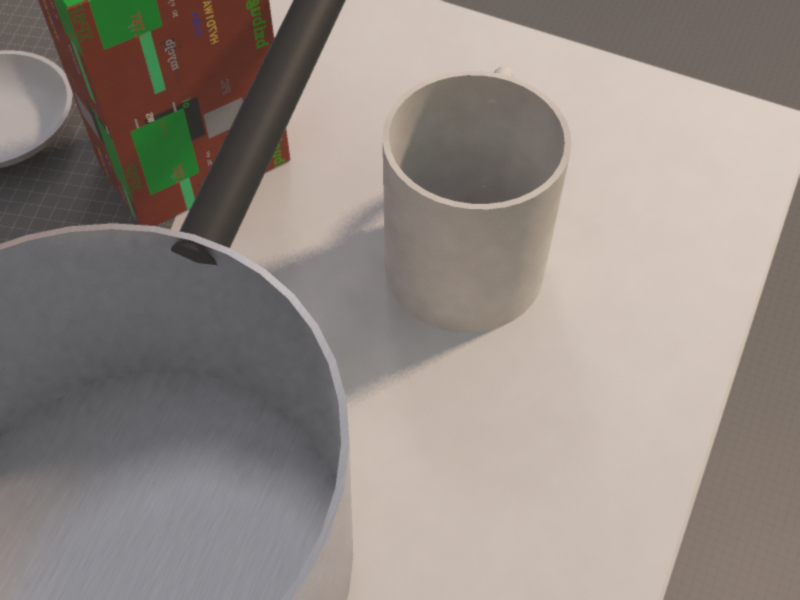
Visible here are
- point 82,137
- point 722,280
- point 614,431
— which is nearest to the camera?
point 614,431

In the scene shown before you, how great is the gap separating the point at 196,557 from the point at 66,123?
293mm

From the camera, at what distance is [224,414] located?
0.478 m

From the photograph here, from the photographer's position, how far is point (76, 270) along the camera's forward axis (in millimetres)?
420

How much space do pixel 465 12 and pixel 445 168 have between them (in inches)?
6.88

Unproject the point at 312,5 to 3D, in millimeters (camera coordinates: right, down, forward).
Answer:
(-40, -134, 445)

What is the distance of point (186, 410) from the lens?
47.9 centimetres

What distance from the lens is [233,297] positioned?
41.9cm

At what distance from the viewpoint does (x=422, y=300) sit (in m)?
0.497

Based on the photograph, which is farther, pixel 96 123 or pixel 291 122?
pixel 291 122

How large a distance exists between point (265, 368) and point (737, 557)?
889mm

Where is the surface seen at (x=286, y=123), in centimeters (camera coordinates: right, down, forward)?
(-5.0, -7.8, 43.3)

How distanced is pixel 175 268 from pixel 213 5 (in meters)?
0.134

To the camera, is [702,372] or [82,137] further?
[82,137]

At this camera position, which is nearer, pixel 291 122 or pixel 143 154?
pixel 143 154

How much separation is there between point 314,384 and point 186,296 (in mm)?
73

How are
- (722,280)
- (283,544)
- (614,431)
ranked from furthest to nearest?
(722,280), (614,431), (283,544)

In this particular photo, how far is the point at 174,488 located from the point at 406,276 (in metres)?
0.152

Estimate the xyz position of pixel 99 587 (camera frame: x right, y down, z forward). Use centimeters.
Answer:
(-13.2, 12.6, 43.0)

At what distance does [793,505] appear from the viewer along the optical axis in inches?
47.18

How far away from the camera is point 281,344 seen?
42.1cm

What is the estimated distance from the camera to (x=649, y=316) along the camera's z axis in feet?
1.691

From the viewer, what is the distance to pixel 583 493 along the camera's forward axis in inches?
18.09
